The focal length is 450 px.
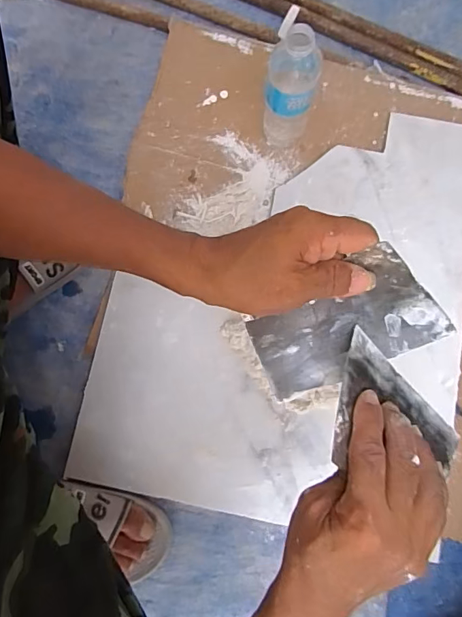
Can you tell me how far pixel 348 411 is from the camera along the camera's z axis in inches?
12.34

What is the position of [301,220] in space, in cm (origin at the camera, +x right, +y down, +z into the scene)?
(4.4, -5.6, 28.7)

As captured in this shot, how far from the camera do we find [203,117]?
0.690m

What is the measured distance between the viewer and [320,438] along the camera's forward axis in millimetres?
596

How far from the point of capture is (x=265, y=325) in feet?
1.119

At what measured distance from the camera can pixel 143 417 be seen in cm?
60.5

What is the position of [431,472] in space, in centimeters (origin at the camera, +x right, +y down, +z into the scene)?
(13.1, 10.7, 30.5)

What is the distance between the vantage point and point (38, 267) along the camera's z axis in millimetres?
598

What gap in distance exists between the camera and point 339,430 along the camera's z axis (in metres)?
0.303

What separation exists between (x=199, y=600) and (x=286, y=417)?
24.8cm

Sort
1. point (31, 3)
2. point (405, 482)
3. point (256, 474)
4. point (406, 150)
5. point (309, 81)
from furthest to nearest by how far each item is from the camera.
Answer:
point (31, 3) > point (406, 150) > point (256, 474) > point (309, 81) > point (405, 482)

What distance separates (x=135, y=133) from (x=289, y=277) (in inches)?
20.18

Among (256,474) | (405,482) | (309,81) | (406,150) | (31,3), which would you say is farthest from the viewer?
(31,3)

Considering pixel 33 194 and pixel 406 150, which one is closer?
pixel 33 194

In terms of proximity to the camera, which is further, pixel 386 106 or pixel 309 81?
pixel 386 106

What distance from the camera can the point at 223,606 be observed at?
1.891 feet

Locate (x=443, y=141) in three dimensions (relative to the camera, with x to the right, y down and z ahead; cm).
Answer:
(31.5, -24.8, 66.9)

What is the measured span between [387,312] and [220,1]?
0.695 metres

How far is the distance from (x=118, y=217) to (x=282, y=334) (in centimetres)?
14.6

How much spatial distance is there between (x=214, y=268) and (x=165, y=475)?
1.305 ft

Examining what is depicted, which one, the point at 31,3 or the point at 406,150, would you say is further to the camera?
the point at 31,3

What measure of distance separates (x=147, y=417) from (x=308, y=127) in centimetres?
48.1

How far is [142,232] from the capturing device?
299mm
